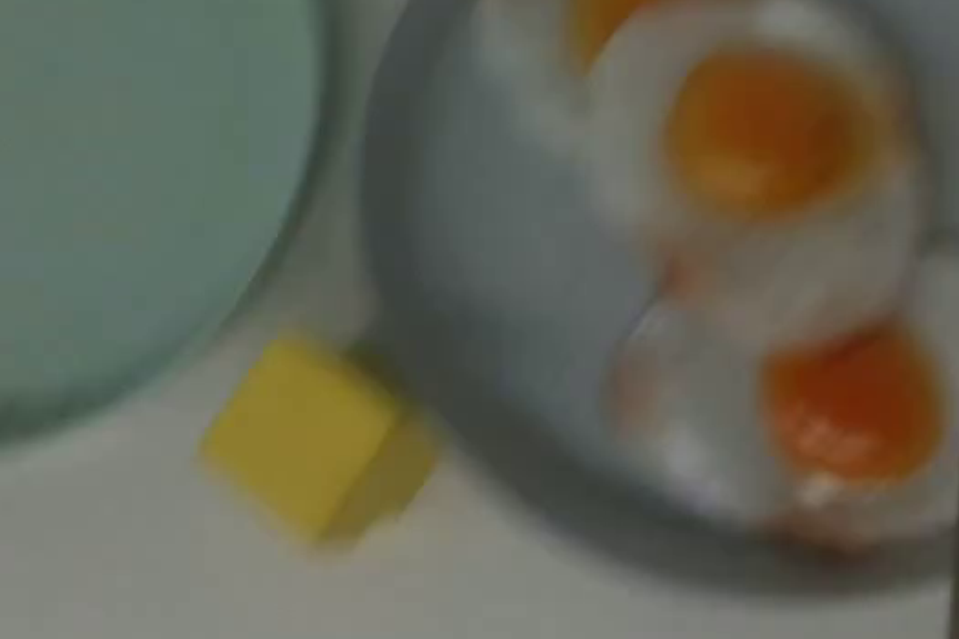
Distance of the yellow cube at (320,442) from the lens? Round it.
Estimated at 35 cm.
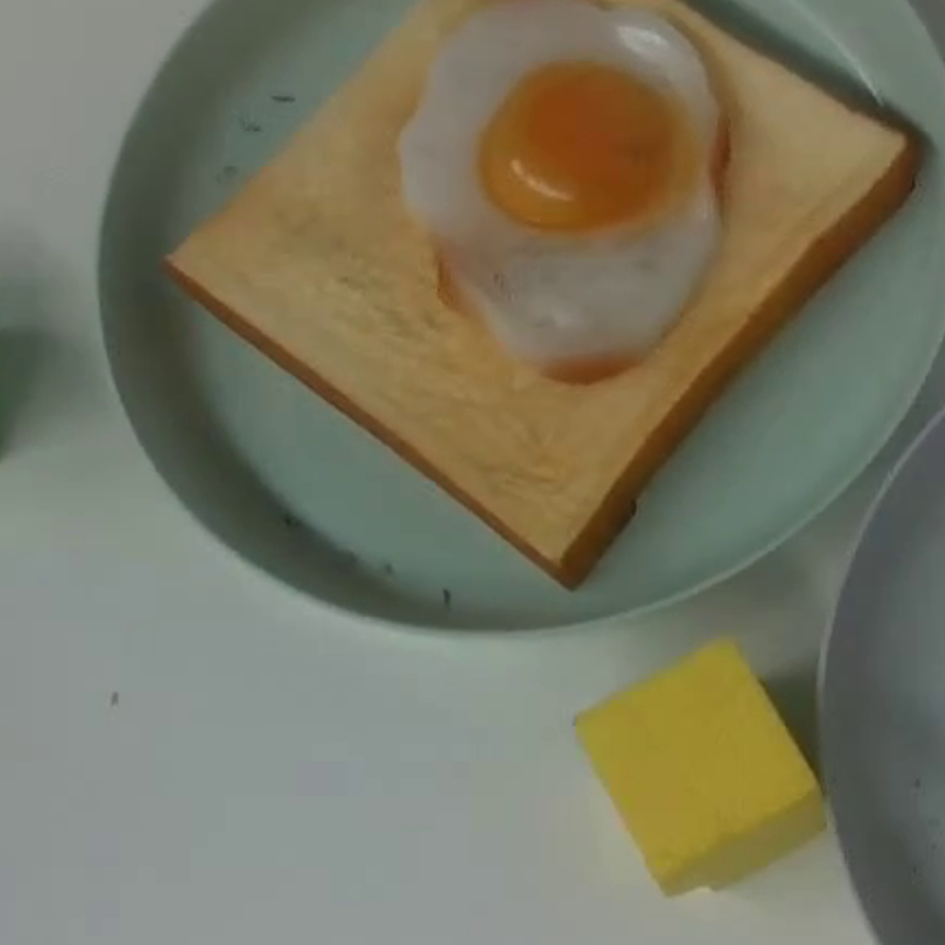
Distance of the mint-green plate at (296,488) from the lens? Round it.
Estimated at 43 cm.
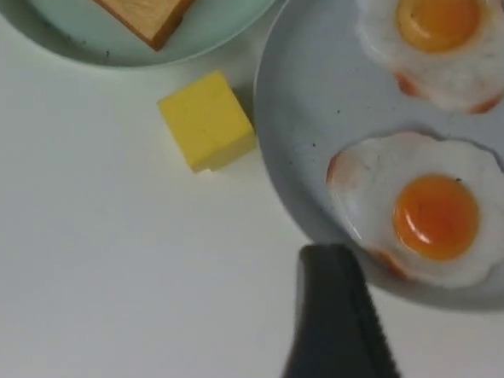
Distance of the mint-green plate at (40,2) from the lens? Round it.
Estimated at 43 cm.
